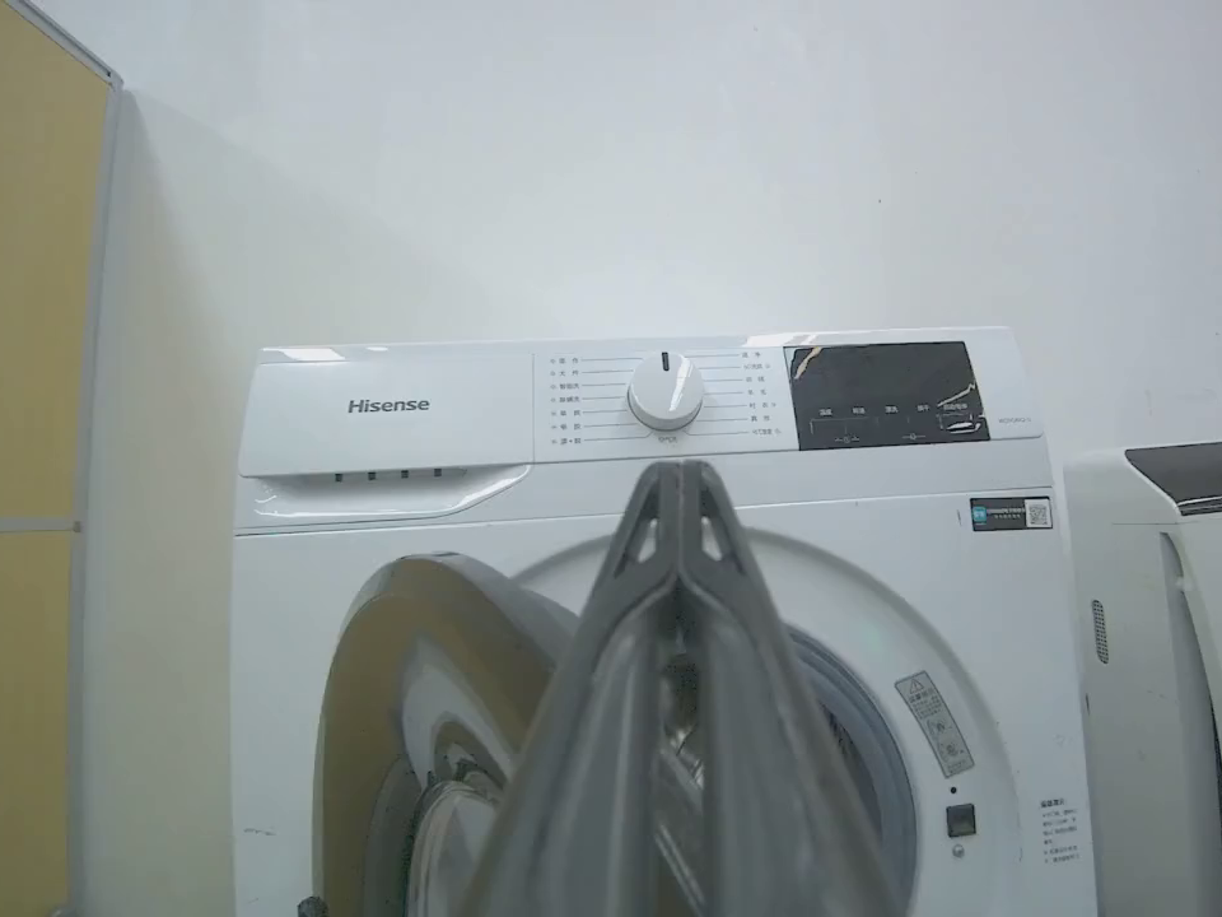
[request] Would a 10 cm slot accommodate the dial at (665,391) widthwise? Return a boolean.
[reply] true
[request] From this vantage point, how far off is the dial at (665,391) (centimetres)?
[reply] 46.6 cm, roughly.
